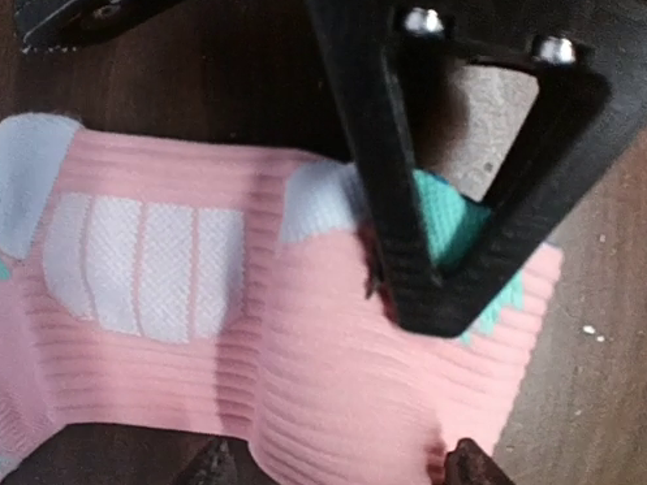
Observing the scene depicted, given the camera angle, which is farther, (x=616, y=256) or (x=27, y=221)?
(x=616, y=256)

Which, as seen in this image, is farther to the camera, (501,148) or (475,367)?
(501,148)

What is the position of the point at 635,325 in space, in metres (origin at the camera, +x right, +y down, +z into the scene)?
(0.119, 0.032, 0.137)

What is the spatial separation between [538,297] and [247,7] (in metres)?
0.120

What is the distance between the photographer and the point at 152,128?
0.410 feet

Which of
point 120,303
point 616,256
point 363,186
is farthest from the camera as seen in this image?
point 616,256

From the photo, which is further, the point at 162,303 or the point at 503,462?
the point at 503,462

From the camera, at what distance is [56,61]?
4.80 inches

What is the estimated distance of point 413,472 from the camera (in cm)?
8.7

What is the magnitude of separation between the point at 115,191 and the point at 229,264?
39mm

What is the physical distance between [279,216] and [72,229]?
61 mm

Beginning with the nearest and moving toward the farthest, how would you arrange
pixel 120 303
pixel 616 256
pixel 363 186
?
1. pixel 363 186
2. pixel 120 303
3. pixel 616 256

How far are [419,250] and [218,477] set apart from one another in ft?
0.194

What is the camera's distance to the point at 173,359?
117 mm

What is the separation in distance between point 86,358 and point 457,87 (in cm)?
14.1

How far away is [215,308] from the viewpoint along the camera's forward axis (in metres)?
0.113

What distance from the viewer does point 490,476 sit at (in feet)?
0.236

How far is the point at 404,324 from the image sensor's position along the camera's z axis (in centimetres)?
9.0

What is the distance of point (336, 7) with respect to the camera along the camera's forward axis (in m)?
0.060

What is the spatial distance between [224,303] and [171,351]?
0.023m

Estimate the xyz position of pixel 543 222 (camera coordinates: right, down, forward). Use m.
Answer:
(0.040, -0.004, 0.074)

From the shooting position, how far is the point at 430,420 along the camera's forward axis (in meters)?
0.091

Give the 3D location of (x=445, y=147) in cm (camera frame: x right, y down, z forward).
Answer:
(3.8, -2.9, 13.0)
